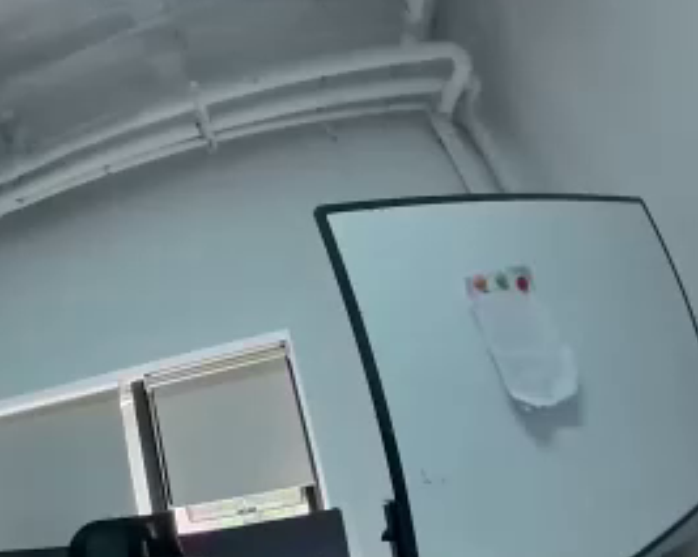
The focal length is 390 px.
need distance the spot at pixel (333, 239) to the spot at pixel (281, 197)
Answer in cm. Roughly is fine. Spell it out.
One hundred thirty-three centimetres.

Who's closer to the camera, the spot at pixel (464, 244) or the spot at pixel (320, 179)?
The spot at pixel (464, 244).

Farther one, the spot at pixel (333, 239) or the spot at pixel (207, 134)?
The spot at pixel (207, 134).

Checking: how far is the spot at pixel (315, 461) from my camera right now? Answer in cm. Roughly is fine. Spell it out.
One hundred sixty-five centimetres.

What's the 3D distance the spot at pixel (320, 179) to the spot at pixel (315, 461)? Answer in cm. Roughly is fine. Spell it out.
One hundred thirty-nine centimetres.

How far away does the spot at pixel (1, 440) sit from the point where this was shot? Answer in cm. Roughly is fine. Spell it out.
One hundred thirty-seven centimetres.

the camera and the spot at pixel (281, 197) less than 100 centimetres apart? True or false?
False.

